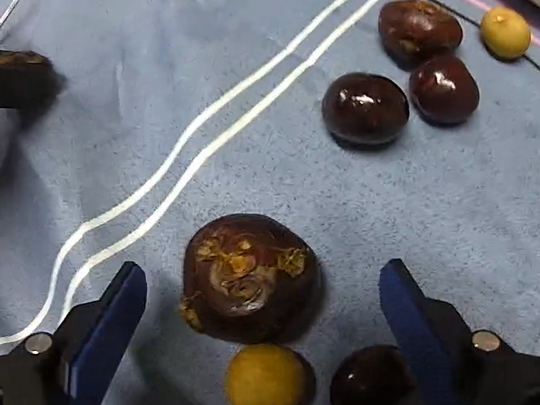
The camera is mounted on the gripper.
(1) On a slide of this picture viewed from its printed side, which way from the large brown fruit at (414, 27) is the small yellow fruit at (267, 377), left or right?
Solution: Left.
(2) If you rotated this photo by 180 degrees, would the large brown fruit at (414, 27) be the higher of the two, compared with the small yellow fruit at (267, 377)?
Solution: No.
(3) Is the small dark fruit at (250, 274)'s center x pixel coordinate less than the large brown fruit at (414, 27)'s?
Solution: Yes.
